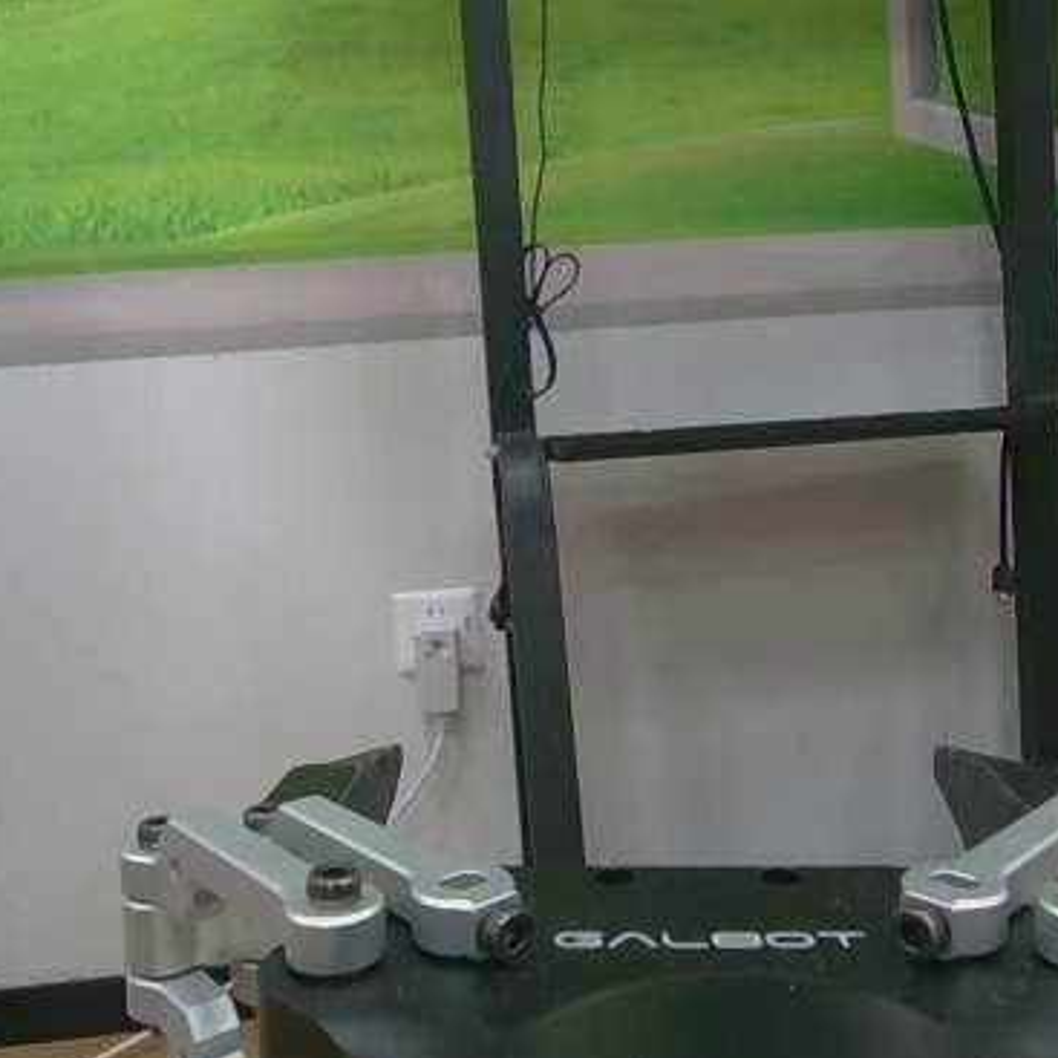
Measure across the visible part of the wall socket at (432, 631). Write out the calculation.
Physical span ≈ 9.1 cm
Endpoints: (393, 631), (482, 631)
Apparent span = 482 − 393 = 89 px
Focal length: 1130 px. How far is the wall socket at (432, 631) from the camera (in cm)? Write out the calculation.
Depth = focal length × physical span ÷ apparent span = 1130 × 9.1 ÷ 89 = 115.5 cm
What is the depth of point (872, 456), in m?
1.211
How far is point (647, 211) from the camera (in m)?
1.161
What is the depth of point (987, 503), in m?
1.236
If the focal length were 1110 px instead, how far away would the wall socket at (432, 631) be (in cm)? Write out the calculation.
Depth = focal length × physical span ÷ apparent span = 1110 × 9.1 ÷ 89 = 113.5 cm
